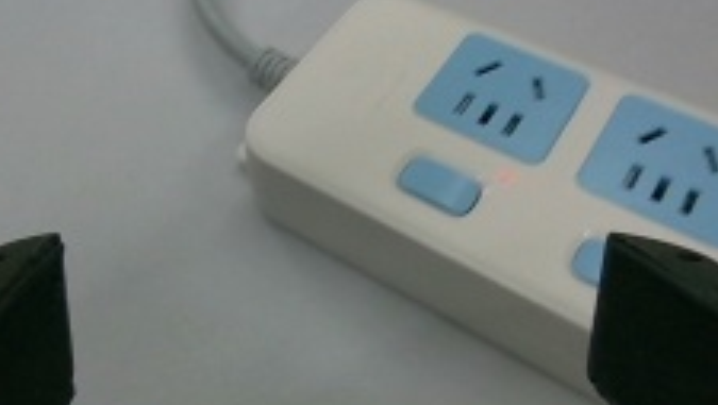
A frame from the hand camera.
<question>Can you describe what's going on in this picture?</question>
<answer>A white power strip with light blue socket panels and blue switches lies on a plain pale grey surface, with a grey cord coming out of one end. Two dark gripper fingers show at the lower left and right edges. The picture is a little blurry.</answer>
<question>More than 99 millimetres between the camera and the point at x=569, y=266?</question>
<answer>yes</answer>
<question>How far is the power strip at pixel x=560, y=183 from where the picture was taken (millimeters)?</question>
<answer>approximately 165 millimetres</answer>
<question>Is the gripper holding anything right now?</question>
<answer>No, the gripper's fingers are open with nothing held between them.</answer>
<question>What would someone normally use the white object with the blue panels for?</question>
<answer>Plugging in several electrical devices</answer>
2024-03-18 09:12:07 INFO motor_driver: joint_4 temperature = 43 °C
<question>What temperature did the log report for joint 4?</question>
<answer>The log reported 43 °C for joint 4.</answer>
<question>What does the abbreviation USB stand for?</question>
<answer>Universal Serial Bus</answer>
